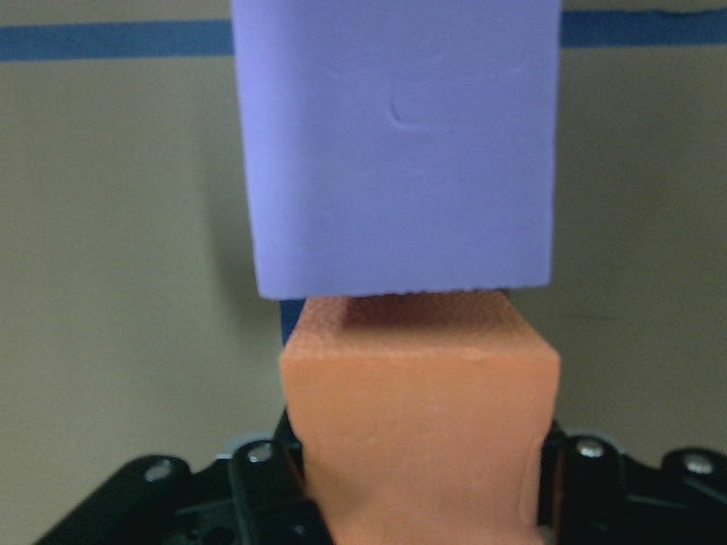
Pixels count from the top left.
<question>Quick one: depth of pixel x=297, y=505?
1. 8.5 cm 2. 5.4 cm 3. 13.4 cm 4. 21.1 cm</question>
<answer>1</answer>
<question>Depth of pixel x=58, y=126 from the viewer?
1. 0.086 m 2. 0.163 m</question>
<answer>2</answer>
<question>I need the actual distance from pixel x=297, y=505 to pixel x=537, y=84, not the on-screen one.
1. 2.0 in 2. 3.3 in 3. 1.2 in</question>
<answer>2</answer>
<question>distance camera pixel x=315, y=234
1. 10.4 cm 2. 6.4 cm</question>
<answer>1</answer>
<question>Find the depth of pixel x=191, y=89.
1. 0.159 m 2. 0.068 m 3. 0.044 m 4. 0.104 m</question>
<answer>1</answer>
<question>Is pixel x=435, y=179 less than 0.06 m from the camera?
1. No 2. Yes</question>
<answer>1</answer>
